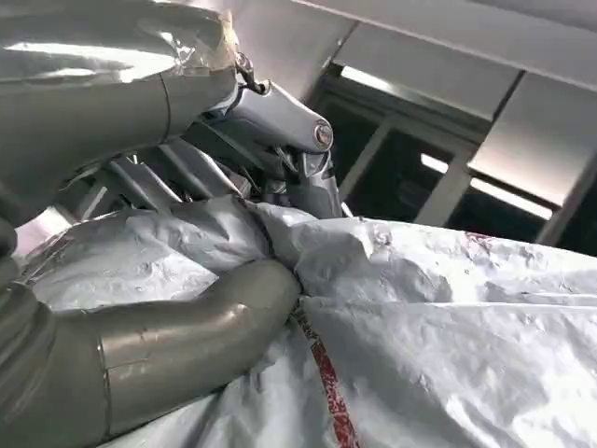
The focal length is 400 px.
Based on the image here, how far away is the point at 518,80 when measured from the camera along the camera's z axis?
206.8cm

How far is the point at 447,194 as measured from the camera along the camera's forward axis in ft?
7.415

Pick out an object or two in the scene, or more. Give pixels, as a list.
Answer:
- crumpled parcel [454, 337]

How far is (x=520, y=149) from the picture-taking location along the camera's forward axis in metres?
2.050

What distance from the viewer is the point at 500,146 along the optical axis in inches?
82.68
